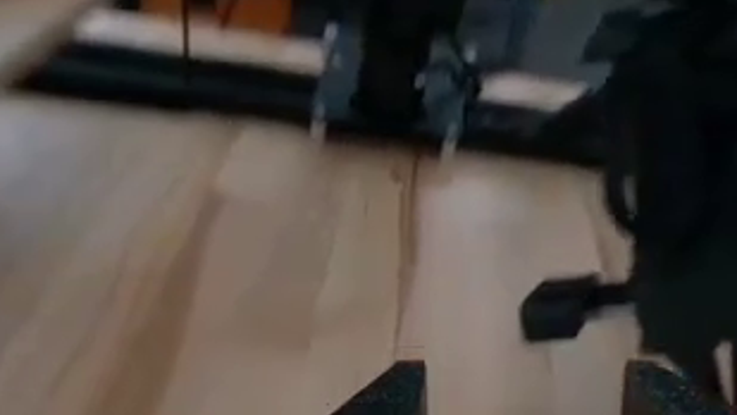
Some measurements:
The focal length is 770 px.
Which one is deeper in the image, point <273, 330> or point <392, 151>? point <392, 151>
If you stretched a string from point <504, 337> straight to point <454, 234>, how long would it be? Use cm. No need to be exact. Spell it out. eleven centimetres
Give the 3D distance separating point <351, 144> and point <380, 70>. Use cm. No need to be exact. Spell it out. six centimetres
